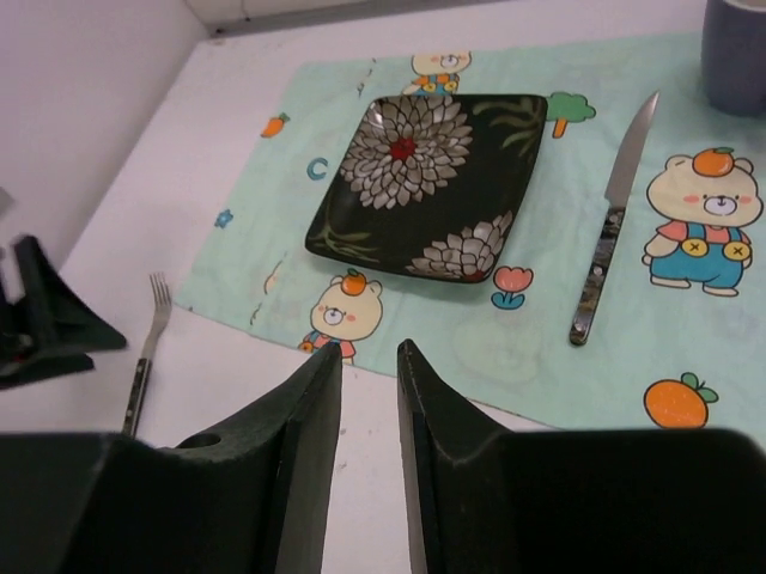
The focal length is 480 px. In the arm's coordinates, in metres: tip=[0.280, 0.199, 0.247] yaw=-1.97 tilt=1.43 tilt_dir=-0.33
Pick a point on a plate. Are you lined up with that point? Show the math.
Plate: pixel (449, 179)
Spot straight below the gripper: (512, 468)
Offset right in the picture ≈ -0.019 m
Offset up in the picture ≈ 0.253 m
Picture right, in the arm's axes = (cos(yaw), sin(yaw)) = (cos(-1.97), sin(-1.97)) = (-0.389, -0.921)
Picture up, in the arm's axes = (-sin(yaw), cos(yaw)) = (0.921, -0.389)
Move = offset right × picture right + offset up × picture up = -0.019 × (-0.389, -0.921) + 0.253 × (0.921, -0.389) = (0.240, -0.081) m
New position = tip + move = (0.280, 0.199) + (0.240, -0.081) = (0.520, 0.118) m
Distance to move = √(0.240² + (-0.081)²) = 0.253 m
Lined up (within 0.02 m)? 0.253 ≥ 0.02, so no
